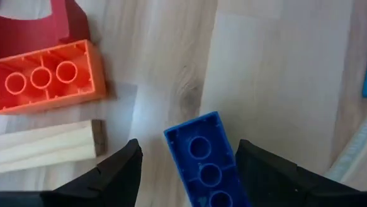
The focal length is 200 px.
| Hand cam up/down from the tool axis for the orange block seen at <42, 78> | up |
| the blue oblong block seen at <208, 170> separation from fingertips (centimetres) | 1.6 |
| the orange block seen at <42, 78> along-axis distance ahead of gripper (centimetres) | 2.5 |
